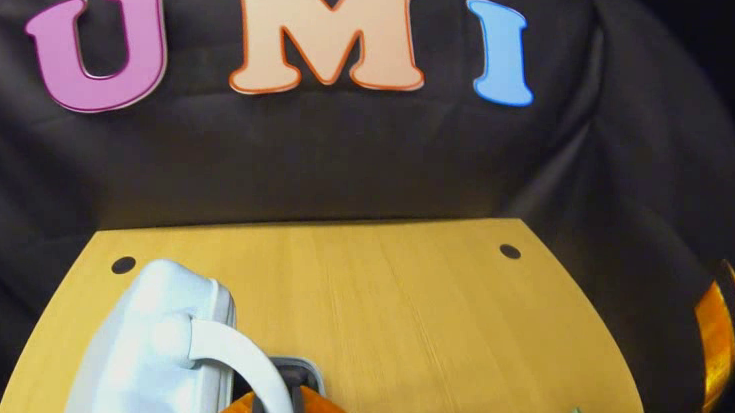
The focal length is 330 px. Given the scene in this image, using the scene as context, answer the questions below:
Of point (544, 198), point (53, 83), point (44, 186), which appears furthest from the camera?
point (544, 198)

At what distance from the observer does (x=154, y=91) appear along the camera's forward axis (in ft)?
1.405

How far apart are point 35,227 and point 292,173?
670 mm

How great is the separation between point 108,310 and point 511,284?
0.771m

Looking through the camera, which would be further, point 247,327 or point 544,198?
point 544,198

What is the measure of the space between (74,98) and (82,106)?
1.09 inches

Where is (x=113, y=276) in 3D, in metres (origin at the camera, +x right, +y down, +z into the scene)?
(-0.479, 0.137, 0.455)

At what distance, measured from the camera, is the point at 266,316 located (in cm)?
44.9

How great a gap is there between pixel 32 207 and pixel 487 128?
3.476 feet

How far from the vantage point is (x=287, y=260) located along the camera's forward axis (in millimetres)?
571

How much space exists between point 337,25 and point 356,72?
0.335ft

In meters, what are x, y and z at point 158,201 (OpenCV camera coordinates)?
(-0.424, -0.027, 0.560)

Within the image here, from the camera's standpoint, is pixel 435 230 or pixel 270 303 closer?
pixel 270 303

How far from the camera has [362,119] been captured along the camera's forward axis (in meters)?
0.572

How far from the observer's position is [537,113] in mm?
639

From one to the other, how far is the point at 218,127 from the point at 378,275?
416mm

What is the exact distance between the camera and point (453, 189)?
0.716 m

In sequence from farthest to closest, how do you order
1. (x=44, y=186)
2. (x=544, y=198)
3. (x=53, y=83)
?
1. (x=544, y=198)
2. (x=44, y=186)
3. (x=53, y=83)

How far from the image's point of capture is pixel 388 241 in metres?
0.666

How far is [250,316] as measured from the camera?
44.4cm

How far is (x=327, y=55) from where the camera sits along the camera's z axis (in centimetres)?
48.6

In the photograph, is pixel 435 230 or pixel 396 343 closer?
pixel 396 343

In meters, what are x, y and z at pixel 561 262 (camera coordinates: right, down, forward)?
(0.526, 0.134, 0.729)
